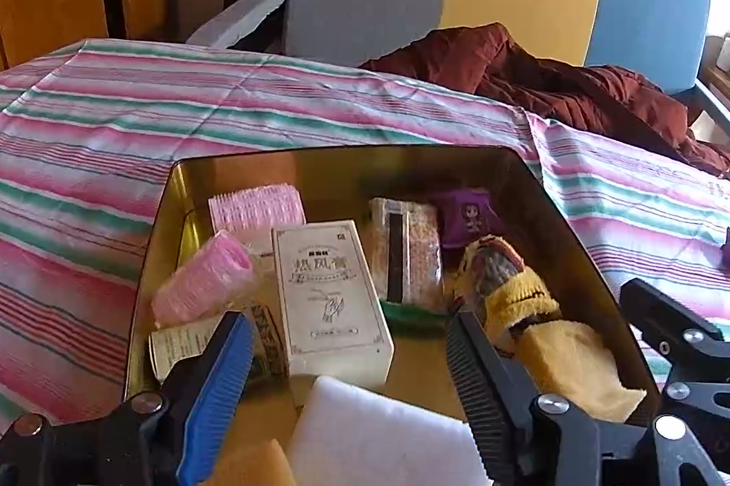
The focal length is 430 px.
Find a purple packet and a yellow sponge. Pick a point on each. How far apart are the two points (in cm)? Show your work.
Purple packet: at (467, 215), depth ~ 30.8 cm
Yellow sponge: at (566, 358), depth ~ 20.1 cm
Offset across the image ~ 8.3 cm
Depth offset = 30.8 - 20.1 = 10.7 cm
Total distance = sqrt(offset across the image**2 + depth offset**2) = sqrt(8.3**2 + 10.7**2) = 13.5 cm
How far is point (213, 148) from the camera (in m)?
0.399
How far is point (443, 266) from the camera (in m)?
0.292
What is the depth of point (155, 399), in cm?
7.4
